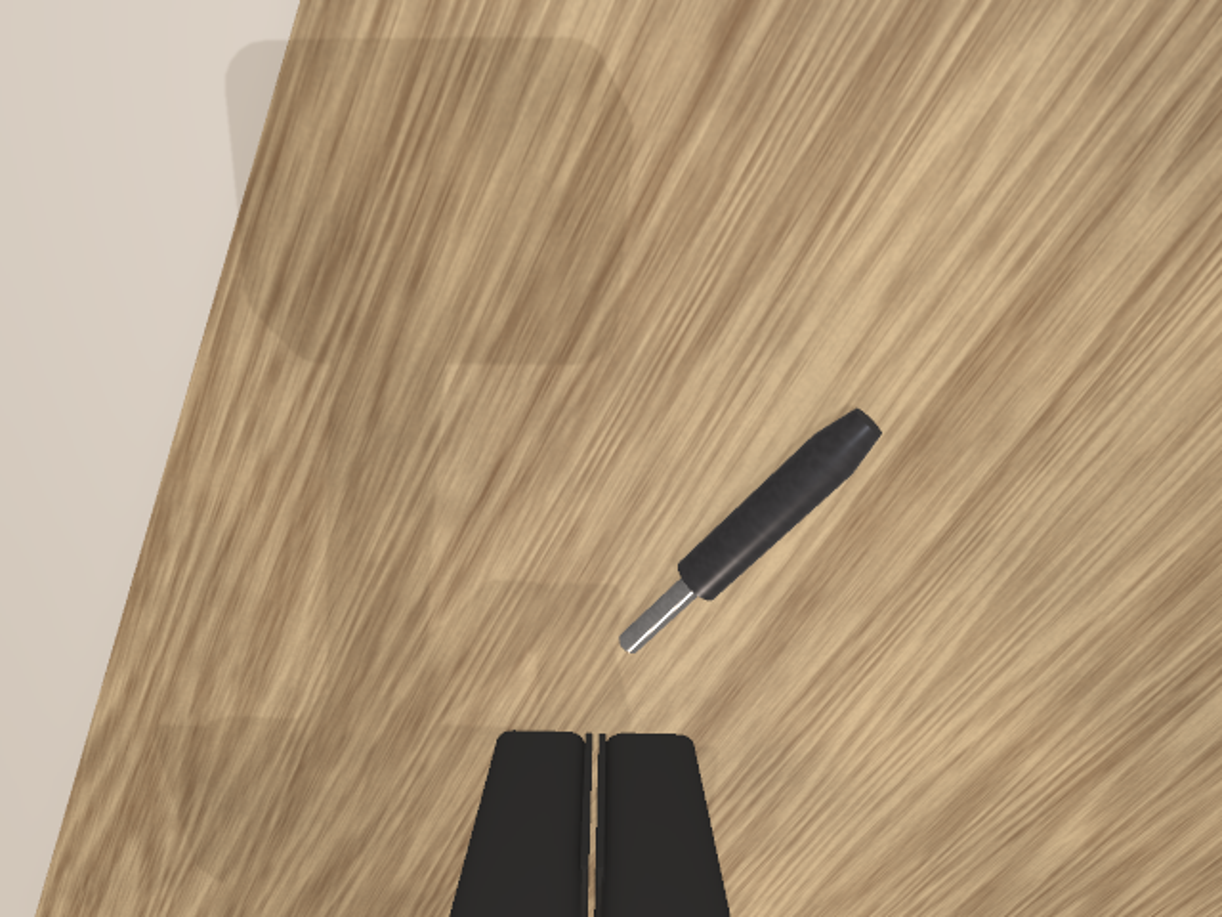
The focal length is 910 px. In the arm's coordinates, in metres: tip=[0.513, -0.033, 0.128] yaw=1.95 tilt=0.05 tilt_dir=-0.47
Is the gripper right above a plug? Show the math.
Plug: pixel (760, 520)
Going straight down, the gripper lands at: (611, 520)
Offset right in the picture ≈ 0.023 m
Offset up in the picture ≈ 0.006 m
Picture right, in the arm's axes = (cos(yaw), sin(yaw)) = (cos(1.95), sin(1.95)) = (-0.370, 0.929)
Picture up, in the arm's axes = (-sin(yaw), cos(yaw)) = (-0.929, -0.370)
Move = offset right × picture right + offset up × picture up = 0.023 × (-0.370, 0.929) + 0.006 × (-0.929, -0.370) = (-0.014, 0.019) m
Target = tip + move = (0.513, -0.033) + (-0.014, 0.019) = (0.499, -0.014) m
Distance to move = √((-0.014)² + 0.019²) = 0.024 m
Lined up (within 0.02 m)? 0.024 ≥ 0.02, so no
